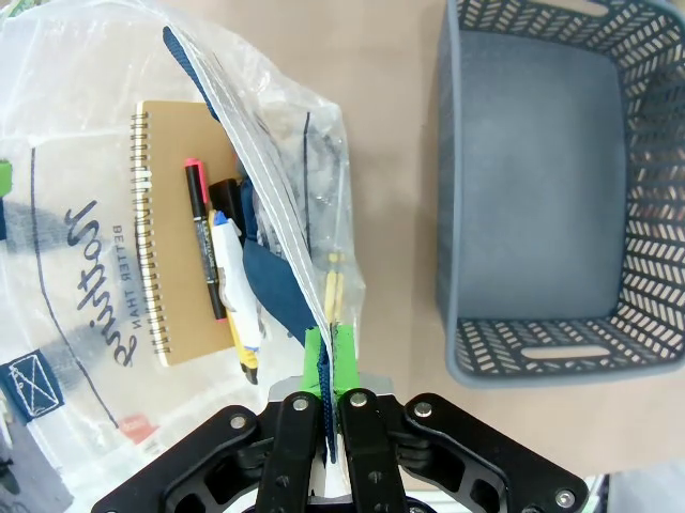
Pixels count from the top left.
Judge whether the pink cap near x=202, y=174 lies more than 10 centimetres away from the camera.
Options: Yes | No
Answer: Yes
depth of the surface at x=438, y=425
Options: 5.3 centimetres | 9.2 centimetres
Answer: 9.2 centimetres
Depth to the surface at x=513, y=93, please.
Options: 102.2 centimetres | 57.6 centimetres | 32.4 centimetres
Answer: 32.4 centimetres
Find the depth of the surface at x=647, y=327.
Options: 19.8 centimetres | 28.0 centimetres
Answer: 28.0 centimetres
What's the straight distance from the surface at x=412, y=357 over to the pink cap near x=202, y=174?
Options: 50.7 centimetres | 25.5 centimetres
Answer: 25.5 centimetres
